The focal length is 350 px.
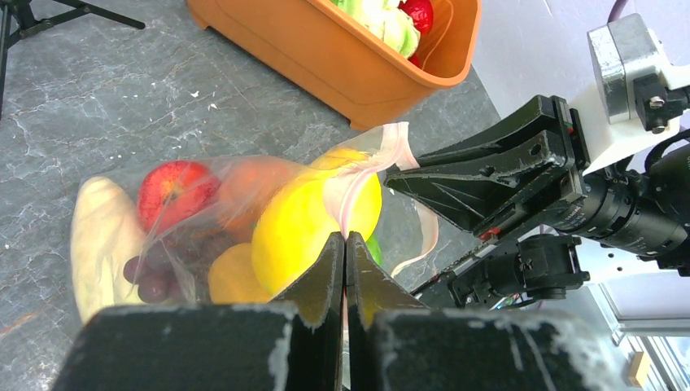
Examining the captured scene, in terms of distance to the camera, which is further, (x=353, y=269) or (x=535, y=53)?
(x=535, y=53)

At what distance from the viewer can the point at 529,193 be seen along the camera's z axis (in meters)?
0.227

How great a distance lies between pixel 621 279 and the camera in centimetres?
72.4

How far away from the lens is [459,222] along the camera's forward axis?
11.01 inches

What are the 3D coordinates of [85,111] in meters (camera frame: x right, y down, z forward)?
(-0.280, -0.090, 0.368)

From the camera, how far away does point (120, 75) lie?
0.397 meters

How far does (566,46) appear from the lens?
665mm

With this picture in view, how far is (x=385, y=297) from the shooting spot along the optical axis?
0.268 feet

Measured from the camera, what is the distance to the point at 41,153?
337mm

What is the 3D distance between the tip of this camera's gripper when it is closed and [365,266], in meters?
0.046

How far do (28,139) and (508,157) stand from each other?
1.404ft

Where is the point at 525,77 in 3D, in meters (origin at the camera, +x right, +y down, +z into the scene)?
(0.369, -0.251, 0.737)

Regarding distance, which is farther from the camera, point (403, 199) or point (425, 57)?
point (425, 57)

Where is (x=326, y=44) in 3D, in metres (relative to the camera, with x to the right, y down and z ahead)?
(-0.028, -0.176, 0.405)

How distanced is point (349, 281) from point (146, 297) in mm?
288

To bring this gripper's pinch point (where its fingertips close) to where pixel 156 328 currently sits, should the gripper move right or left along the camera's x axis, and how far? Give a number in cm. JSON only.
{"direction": "left", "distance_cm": 1.6}

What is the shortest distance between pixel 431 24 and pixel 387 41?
17.2 centimetres

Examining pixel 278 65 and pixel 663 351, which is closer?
pixel 278 65

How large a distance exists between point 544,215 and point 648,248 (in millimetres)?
92

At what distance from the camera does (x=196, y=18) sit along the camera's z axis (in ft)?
1.502

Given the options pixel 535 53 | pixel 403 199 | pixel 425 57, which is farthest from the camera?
pixel 535 53

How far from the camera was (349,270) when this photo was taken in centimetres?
10.5

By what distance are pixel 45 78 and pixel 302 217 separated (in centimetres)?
35.8

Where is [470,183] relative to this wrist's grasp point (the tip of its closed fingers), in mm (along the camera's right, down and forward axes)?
(88, -28, 101)

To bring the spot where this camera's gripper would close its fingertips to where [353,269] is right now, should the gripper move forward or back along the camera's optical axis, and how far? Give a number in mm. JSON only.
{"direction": "back", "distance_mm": 47}

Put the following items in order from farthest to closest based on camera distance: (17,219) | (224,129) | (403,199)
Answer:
1. (403,199)
2. (224,129)
3. (17,219)

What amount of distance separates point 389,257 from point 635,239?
0.299m
